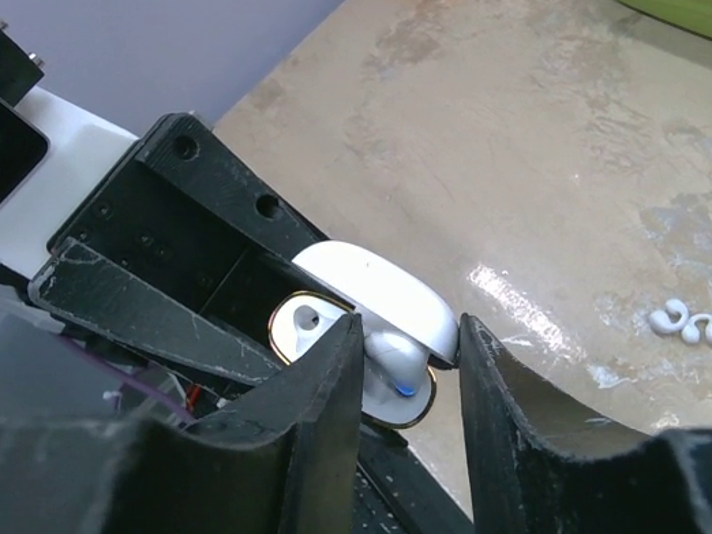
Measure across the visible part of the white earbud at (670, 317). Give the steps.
Real size ≈ 2.7 cm
Edge pixels: (654, 329), (685, 307)
Size in pixels = √((685 − 654)² + (329 − 307)²) = 38 px
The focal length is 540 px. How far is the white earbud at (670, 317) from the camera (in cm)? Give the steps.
Depth = focal length × real size ÷ size in pixels = 540 × 2.7 ÷ 38 = 38.4 cm
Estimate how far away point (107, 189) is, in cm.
17.2
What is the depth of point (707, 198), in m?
0.420
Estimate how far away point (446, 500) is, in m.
0.390
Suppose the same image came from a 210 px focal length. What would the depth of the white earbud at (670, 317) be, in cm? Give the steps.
Depth = focal length × real size ÷ size in pixels = 210 × 2.7 ÷ 38 = 14.9 cm
